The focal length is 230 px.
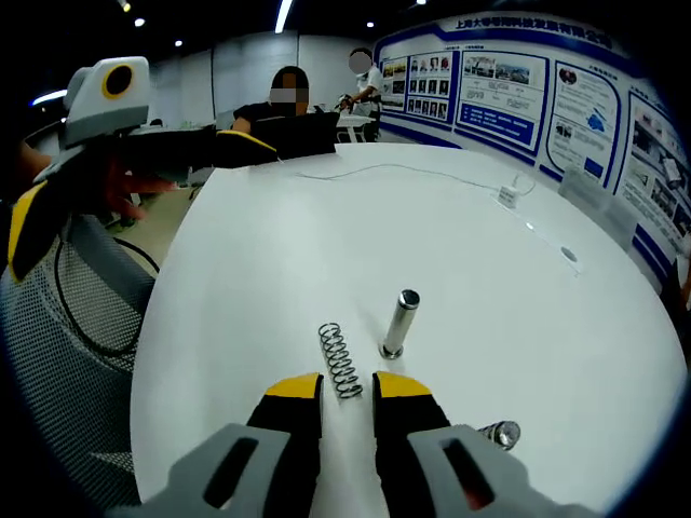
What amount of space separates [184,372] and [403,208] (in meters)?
0.325

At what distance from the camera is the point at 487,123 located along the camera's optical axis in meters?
1.747

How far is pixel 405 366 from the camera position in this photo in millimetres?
142

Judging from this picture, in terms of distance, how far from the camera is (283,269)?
8.36 inches

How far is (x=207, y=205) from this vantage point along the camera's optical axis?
329 mm

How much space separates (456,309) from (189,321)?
9.18 inches

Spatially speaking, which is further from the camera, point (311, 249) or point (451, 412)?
point (311, 249)

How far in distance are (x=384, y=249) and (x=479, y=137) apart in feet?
8.645

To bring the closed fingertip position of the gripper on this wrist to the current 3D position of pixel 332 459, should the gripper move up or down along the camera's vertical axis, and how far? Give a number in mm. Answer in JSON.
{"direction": "down", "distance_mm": 47}

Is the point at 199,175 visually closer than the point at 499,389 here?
No

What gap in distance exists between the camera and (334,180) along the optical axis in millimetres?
398

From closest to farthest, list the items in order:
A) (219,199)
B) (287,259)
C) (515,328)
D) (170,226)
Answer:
1. (515,328)
2. (287,259)
3. (219,199)
4. (170,226)

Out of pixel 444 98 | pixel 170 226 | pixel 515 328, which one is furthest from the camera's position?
pixel 444 98

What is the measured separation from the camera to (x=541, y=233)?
300 millimetres

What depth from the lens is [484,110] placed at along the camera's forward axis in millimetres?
1700

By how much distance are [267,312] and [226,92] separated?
4818 millimetres

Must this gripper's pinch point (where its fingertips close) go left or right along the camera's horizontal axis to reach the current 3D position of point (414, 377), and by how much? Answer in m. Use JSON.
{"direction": "right", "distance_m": 0.039}

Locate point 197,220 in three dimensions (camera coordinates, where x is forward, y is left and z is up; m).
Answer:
(0.289, 0.236, 0.072)

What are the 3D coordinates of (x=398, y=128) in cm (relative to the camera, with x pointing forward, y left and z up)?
(338.5, -86.4, 242.2)

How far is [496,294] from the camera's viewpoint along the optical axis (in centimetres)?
19.3

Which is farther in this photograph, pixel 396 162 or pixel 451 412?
pixel 396 162

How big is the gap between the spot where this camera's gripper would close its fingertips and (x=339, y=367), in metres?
0.016

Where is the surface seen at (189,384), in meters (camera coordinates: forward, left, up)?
(0.117, 0.115, -0.084)

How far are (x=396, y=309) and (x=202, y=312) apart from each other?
0.163 metres

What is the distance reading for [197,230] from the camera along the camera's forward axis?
267mm

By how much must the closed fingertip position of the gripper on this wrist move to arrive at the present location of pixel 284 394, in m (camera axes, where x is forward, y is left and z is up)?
(-0.033, 0.035, 0.002)

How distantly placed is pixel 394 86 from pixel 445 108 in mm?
1416
